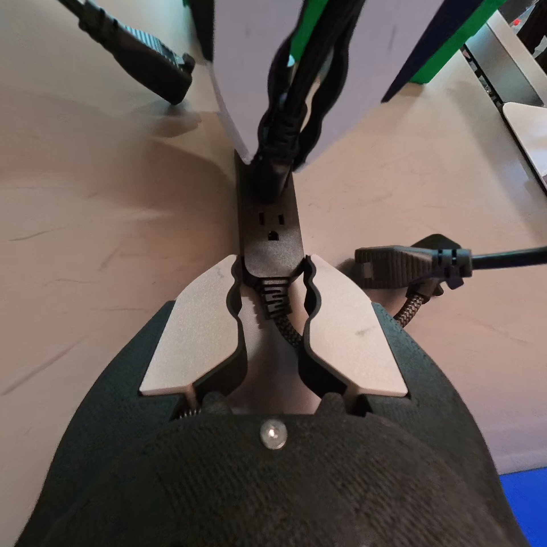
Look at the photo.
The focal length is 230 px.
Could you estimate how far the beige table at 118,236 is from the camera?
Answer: 14.6 centimetres
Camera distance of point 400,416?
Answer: 5.7 centimetres
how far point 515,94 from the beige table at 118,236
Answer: 54.2 centimetres
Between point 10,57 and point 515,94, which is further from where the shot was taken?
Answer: point 515,94
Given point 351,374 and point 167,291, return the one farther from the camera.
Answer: point 167,291
